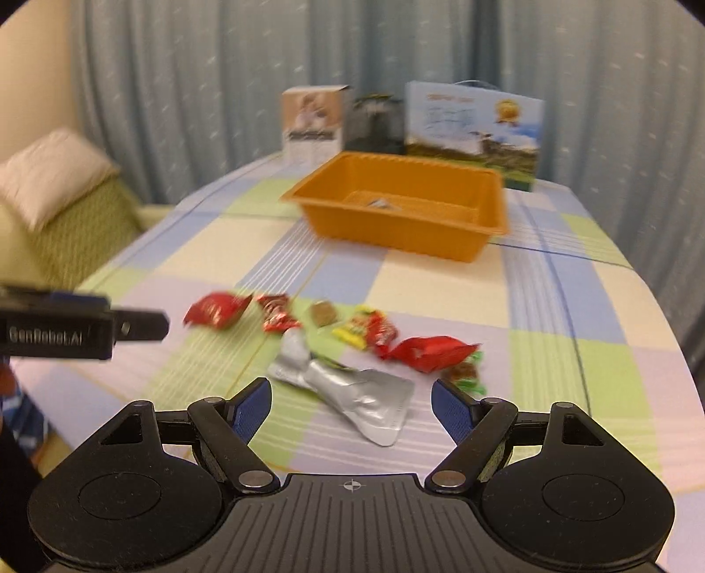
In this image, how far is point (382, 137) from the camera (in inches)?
24.63

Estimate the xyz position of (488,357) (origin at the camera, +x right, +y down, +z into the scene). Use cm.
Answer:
(11.8, 4.6, 26.8)

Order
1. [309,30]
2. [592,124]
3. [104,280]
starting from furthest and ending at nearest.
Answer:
[309,30]
[592,124]
[104,280]

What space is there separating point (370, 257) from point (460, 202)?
8.29 inches

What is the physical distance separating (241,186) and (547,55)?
0.81 meters

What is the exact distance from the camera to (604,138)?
0.60 meters

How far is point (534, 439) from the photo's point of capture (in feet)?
0.26

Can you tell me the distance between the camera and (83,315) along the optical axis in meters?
0.11

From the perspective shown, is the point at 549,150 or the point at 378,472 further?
the point at 549,150

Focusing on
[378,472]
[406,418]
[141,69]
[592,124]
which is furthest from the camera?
[141,69]

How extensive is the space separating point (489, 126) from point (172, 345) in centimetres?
64.8

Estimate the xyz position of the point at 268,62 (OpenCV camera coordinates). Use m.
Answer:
(-0.245, -0.704, 0.744)

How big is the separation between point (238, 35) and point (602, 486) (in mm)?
1142

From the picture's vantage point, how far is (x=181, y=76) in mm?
832

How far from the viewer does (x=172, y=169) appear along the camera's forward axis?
1.07m

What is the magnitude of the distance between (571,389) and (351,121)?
628mm

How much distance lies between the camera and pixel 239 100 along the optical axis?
0.84 meters

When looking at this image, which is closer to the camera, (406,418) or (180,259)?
(406,418)

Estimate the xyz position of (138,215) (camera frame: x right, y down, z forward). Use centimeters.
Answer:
(-83.2, -34.7, 104.8)

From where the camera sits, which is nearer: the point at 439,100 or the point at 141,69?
the point at 439,100

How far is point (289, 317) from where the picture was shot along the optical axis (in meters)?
0.30

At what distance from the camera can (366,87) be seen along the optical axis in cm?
77.1

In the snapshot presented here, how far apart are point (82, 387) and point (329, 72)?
89.6 cm
